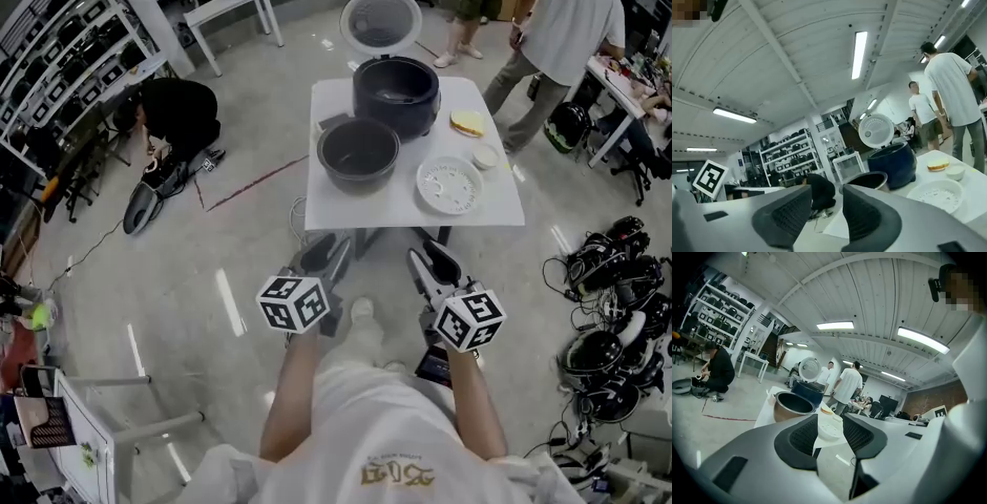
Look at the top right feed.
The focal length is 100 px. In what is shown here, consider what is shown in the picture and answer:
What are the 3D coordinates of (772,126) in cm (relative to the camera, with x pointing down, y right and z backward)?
(-0.2, -228.1, -371.2)

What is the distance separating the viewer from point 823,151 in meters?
3.354

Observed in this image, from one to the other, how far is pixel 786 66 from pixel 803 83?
697 mm

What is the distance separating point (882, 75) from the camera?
10.866ft

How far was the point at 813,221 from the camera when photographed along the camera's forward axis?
132.4cm

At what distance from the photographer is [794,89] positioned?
2.544 metres

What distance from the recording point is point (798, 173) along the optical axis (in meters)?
2.997

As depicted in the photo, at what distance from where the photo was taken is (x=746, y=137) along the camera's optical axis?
3.615m

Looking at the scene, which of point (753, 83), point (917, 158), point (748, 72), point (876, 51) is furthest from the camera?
point (876, 51)

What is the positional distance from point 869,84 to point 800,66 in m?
2.467

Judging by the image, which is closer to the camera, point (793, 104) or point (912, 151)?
point (912, 151)

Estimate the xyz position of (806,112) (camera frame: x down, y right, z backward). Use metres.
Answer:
(-0.507, -0.861, -3.721)

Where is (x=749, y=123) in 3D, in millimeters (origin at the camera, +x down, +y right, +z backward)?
(-139, -2735, -2864)

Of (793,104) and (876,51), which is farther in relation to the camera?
(793,104)

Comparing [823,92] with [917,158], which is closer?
[917,158]

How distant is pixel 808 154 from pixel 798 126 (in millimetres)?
1423

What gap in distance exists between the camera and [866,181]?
1.571 ft

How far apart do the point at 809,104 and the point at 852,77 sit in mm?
1861

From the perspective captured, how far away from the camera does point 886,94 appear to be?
413.2 centimetres

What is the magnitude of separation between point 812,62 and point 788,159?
299.2cm

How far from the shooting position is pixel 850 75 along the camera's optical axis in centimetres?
285.9

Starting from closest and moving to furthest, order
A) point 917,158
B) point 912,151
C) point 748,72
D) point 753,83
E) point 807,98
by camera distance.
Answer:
point 912,151, point 917,158, point 748,72, point 753,83, point 807,98

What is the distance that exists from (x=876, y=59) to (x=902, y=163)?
264.6cm
